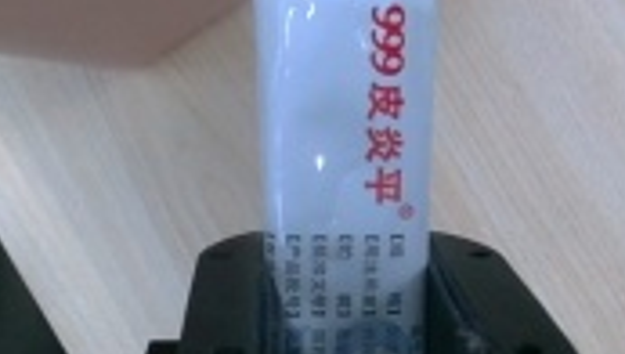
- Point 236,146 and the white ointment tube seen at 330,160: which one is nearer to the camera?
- The white ointment tube seen at 330,160, I think.
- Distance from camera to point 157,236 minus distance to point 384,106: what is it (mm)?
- Approximately 170 mm.
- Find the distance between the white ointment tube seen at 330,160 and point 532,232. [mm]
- Approximately 159 mm.
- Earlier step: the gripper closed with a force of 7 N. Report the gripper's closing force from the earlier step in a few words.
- 7 N
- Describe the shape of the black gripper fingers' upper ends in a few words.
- rounded and sloping
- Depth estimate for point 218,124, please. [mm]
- The depth is 242 mm.
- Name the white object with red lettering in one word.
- tube
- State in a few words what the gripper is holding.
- a white ointment tube
